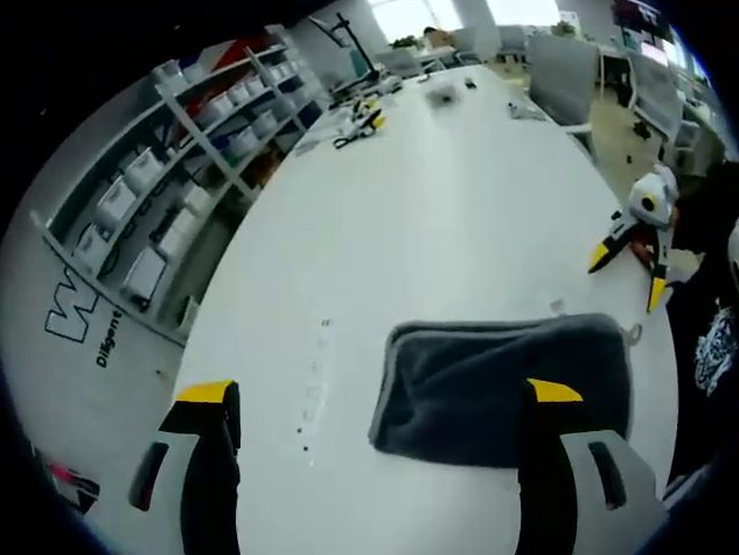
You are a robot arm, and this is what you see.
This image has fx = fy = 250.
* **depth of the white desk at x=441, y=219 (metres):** 0.454
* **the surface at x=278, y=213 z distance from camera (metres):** 0.796
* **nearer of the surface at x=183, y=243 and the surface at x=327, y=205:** surface at x=327, y=205
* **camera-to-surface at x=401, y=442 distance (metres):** 0.245
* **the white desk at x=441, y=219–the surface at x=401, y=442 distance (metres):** 0.386
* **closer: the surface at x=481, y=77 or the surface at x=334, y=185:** surface at x=334, y=185
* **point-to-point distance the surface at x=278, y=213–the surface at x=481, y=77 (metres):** 1.194
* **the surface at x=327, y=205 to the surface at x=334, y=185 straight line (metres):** 0.095
